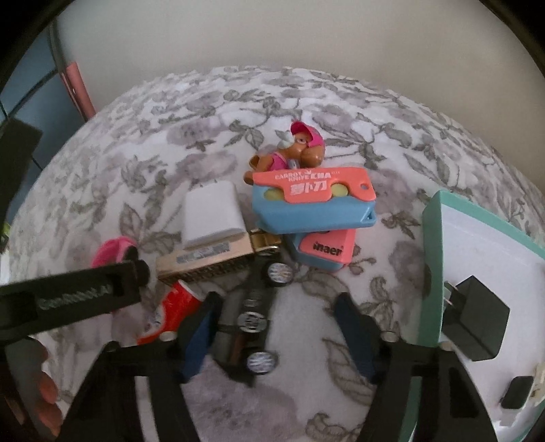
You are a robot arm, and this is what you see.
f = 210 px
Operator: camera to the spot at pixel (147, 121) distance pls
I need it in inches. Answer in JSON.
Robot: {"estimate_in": 10.3}
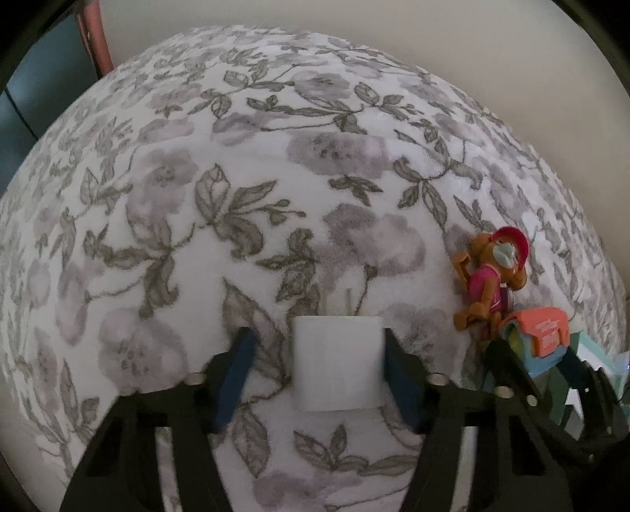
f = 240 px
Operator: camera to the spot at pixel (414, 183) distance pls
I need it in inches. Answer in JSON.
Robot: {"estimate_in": 6.4}
